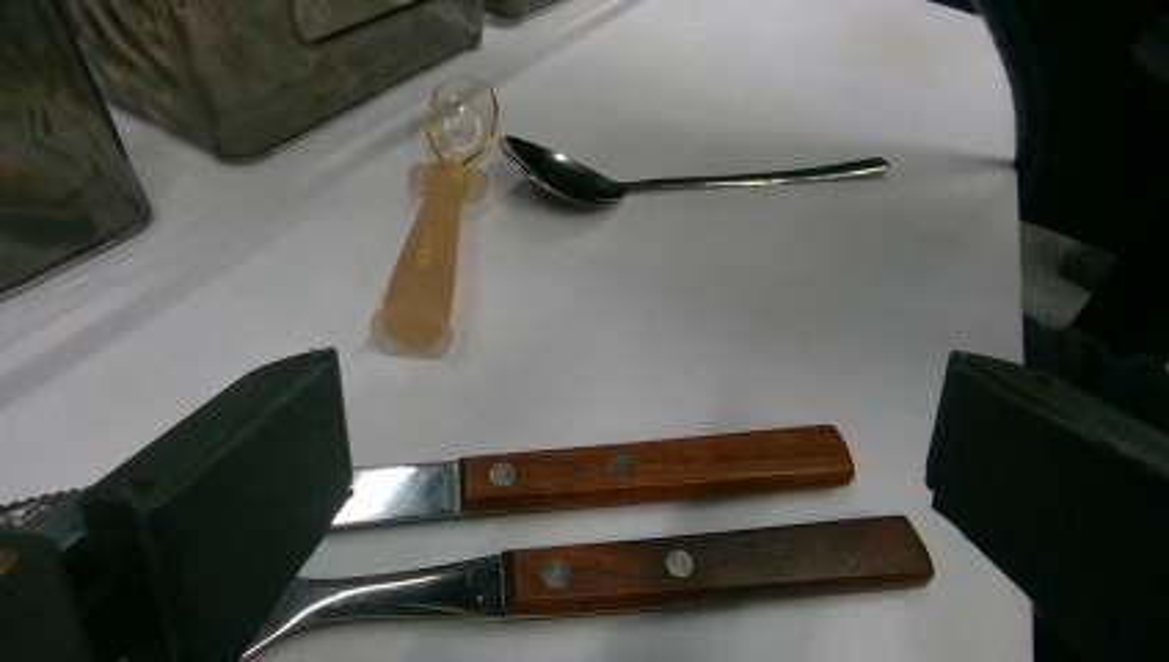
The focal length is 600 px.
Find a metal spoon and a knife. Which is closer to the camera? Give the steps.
Metal spoon: at (552, 172), depth ≈ 21.7 cm
Knife: at (850, 555), depth ≈ 13.4 cm
Depths: 13.4 < 21.7
Closer: knife
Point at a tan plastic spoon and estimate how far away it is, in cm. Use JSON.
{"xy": [412, 321], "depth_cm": 16.1}
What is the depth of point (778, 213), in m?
0.242
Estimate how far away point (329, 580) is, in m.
0.122
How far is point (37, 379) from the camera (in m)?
0.144
